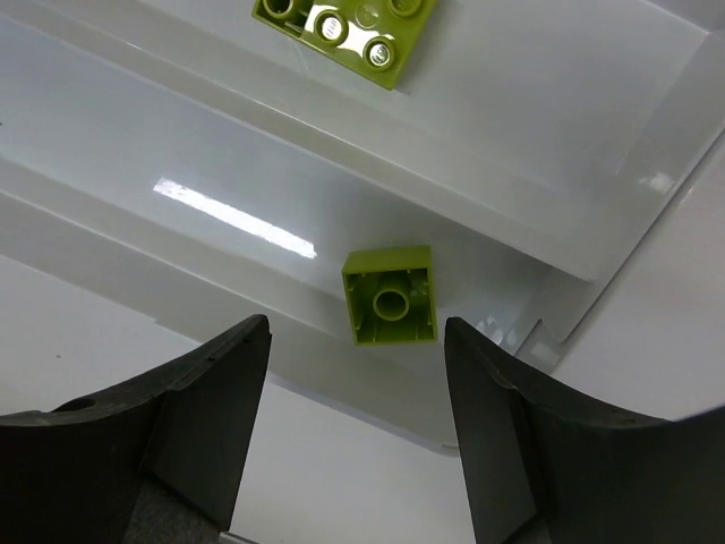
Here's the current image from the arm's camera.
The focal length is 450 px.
Query: is the surface at (219, 430) nearer to camera compared to the small lime green square brick near (389, 295)
Reply YES or NO.
Result: YES
Query: Let me know the depth of the surface at (231, 364). [inches]
Result: around 4.5 inches
Query: What's the distance between the surface at (17, 243) and the surface at (70, 94)? [inches]
Result: around 2.4 inches
Query: How far away does the surface at (17, 243) sit from the point where this was shot? [inches]
Result: around 6.8 inches
